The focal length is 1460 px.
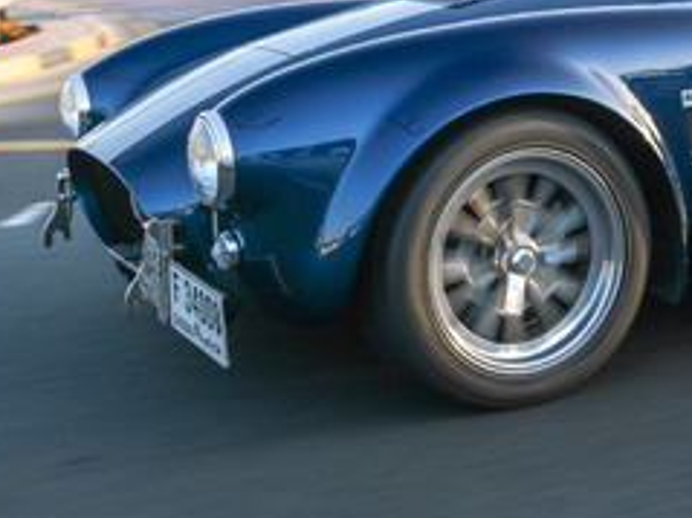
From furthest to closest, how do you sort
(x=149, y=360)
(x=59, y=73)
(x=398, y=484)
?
(x=59, y=73) → (x=149, y=360) → (x=398, y=484)

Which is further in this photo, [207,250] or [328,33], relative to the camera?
[328,33]

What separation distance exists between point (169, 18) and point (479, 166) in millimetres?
16266

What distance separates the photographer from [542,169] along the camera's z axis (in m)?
3.50

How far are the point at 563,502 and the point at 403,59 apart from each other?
1.07 metres

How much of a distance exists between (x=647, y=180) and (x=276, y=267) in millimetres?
990

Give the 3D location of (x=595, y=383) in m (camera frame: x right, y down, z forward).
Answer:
(0.62, 0.31, 3.75)

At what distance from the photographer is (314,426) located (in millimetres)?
3484

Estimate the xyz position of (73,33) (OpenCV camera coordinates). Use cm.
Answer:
(-313, -260, 1649)

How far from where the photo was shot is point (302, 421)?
3522 mm

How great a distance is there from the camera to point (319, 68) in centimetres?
341

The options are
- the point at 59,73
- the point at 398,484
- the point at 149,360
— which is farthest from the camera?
the point at 59,73

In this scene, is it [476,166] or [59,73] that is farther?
[59,73]

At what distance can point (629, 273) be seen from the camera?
11.9 feet

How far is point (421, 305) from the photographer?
334cm

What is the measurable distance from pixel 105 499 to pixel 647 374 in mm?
1479

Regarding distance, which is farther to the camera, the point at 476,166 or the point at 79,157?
the point at 79,157

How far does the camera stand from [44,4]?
81.0 ft

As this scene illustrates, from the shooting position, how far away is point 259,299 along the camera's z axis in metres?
3.41

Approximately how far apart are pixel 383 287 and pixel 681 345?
3.60 feet

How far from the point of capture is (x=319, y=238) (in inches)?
129

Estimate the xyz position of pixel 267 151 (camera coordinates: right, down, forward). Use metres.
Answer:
(-0.18, -0.24, 3.28)

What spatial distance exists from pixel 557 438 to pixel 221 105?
1.09 meters
